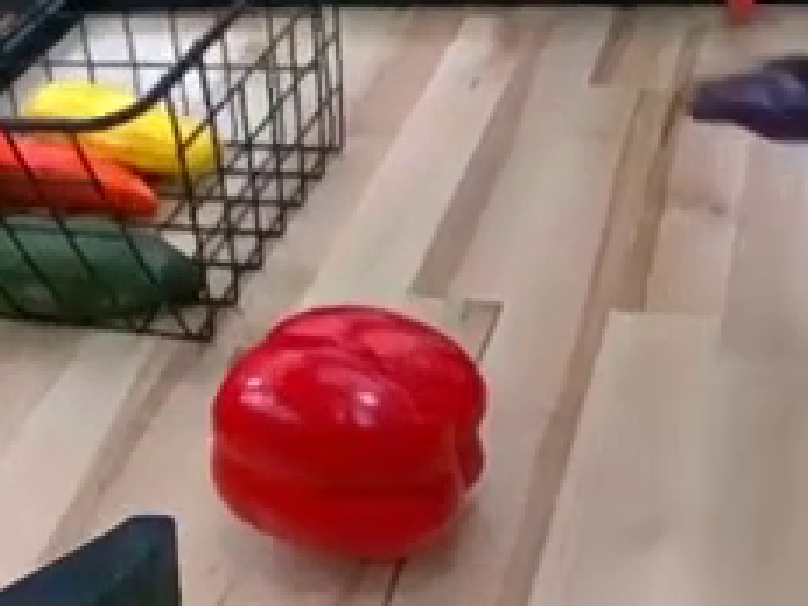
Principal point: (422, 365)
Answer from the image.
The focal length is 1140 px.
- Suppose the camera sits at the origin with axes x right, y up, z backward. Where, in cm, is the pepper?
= -2.3, -2.0, -34.1
